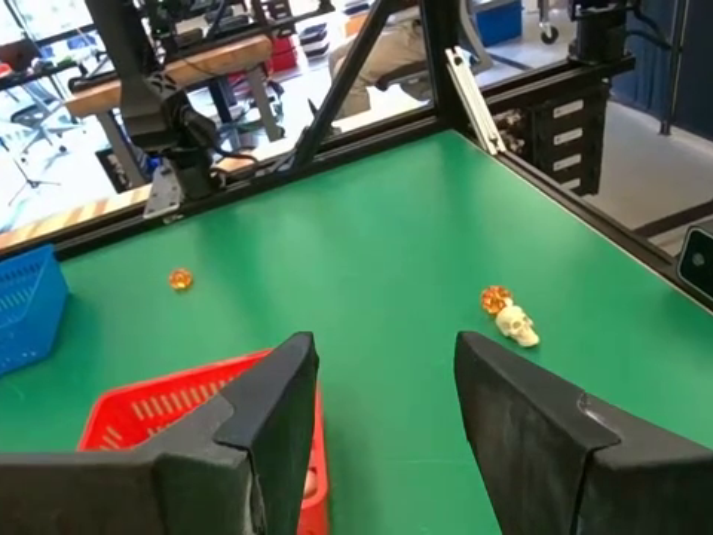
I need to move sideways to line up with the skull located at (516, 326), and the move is 113 millimetres to the right.
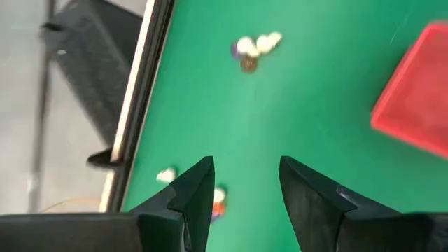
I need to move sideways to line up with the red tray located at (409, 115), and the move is 227 millimetres to the right.
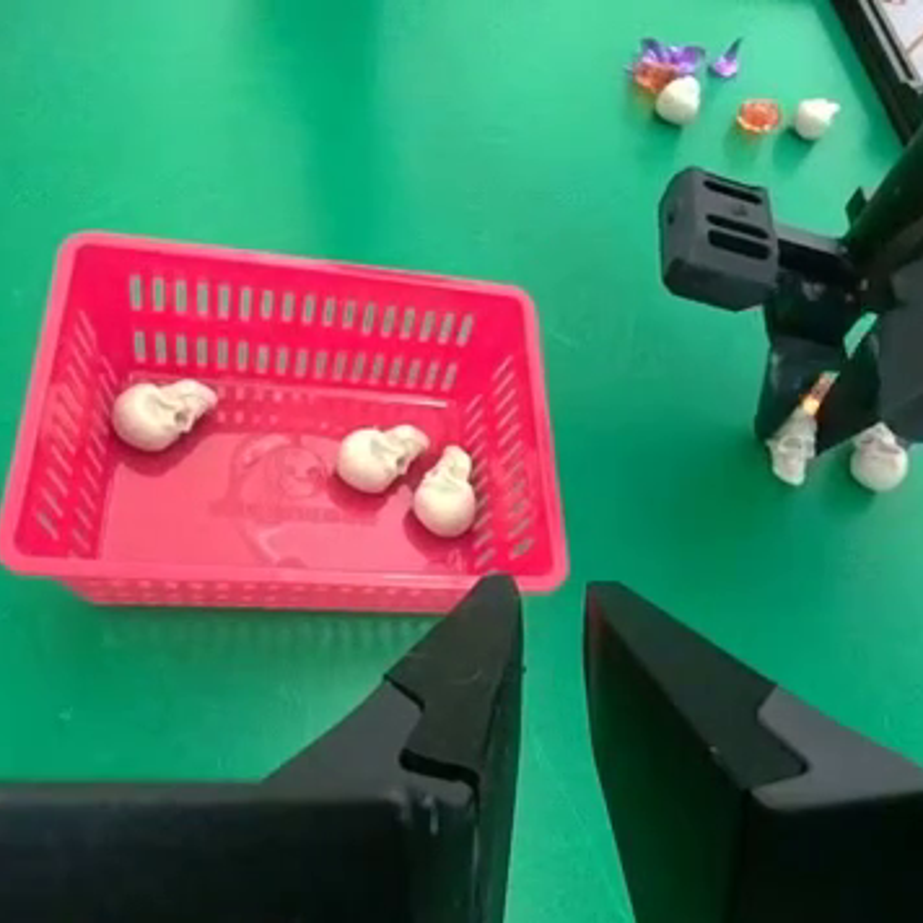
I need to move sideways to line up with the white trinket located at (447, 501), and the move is 21 millimetres to the left.
